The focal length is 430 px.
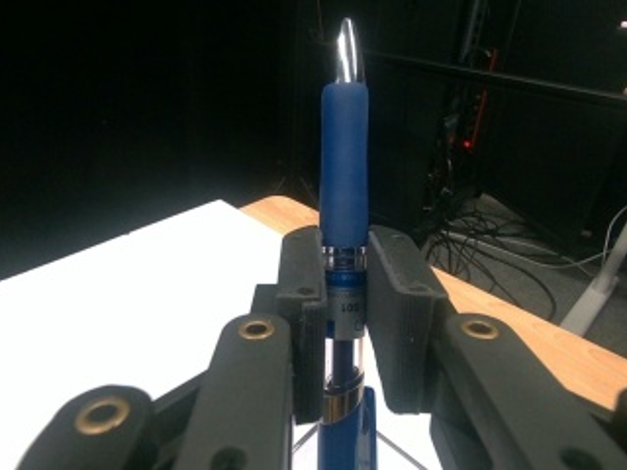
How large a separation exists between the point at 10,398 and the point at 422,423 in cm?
27.4

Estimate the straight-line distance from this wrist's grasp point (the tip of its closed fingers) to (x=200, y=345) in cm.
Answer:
24.7

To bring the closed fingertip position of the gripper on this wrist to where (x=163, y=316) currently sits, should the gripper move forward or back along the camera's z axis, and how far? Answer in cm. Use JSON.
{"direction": "forward", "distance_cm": 24.0}

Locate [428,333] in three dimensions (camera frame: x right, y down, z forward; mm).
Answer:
(19, 16, 71)

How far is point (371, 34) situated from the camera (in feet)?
4.652

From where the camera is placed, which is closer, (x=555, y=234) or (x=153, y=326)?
(x=153, y=326)

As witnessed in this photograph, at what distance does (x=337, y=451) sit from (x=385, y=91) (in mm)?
1540

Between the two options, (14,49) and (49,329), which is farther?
(14,49)

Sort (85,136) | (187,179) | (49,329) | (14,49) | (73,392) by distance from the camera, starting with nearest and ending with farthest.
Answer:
1. (73,392)
2. (49,329)
3. (14,49)
4. (85,136)
5. (187,179)

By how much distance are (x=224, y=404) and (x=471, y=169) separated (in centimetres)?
213.6

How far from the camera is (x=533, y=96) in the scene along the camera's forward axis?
3.122 feet

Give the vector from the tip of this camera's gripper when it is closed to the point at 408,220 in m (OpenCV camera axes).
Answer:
(0.361, -0.063, 1.550)

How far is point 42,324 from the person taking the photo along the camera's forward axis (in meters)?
0.332

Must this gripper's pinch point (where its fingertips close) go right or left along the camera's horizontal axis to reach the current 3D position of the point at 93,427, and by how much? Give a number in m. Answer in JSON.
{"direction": "left", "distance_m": 0.032}

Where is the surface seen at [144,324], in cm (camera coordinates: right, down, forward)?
(-13.8, 7.3, 34.2)

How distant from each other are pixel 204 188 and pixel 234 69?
35.4 centimetres

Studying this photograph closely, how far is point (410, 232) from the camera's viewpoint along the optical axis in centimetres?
167.8

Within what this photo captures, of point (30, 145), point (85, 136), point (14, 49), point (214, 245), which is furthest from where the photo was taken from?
point (85, 136)

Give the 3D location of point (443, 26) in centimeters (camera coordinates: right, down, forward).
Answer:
(40.0, -64.3, 132.0)

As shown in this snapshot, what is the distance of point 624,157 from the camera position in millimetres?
1430

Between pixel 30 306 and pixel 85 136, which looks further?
pixel 85 136

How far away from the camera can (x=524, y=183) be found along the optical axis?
1773 millimetres

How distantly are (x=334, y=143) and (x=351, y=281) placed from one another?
2.8 cm

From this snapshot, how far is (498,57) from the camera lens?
73.04 inches

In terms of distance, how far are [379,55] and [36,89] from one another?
0.803 metres

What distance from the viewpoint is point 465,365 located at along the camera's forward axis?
6.1 centimetres

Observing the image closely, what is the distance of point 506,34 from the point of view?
1.786 m
